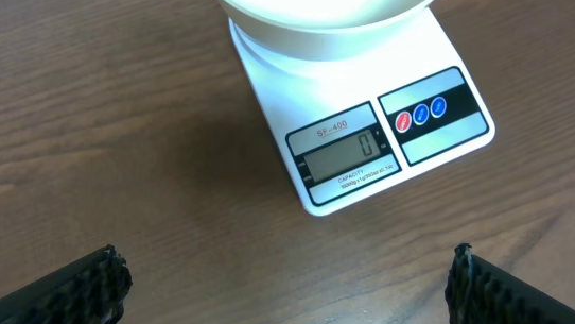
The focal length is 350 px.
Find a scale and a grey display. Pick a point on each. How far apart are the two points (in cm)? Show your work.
Scale: at (378, 114), depth: about 24.9 cm
Grey display: at (354, 150), depth: about 24.3 cm
Gap in the image plane: about 3.2 cm
Depth gap = 24.9 - 24.3 = 0.6 cm
Straight-line distance = sqrt(gap in the image plane^2 + depth gap^2) = sqrt(3.2^2 + 0.6^2) = 3.3 cm
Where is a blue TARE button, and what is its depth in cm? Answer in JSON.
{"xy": [439, 104], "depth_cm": 25.0}
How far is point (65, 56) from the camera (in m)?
0.289
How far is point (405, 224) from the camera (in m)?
0.245
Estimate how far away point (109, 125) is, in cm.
27.1
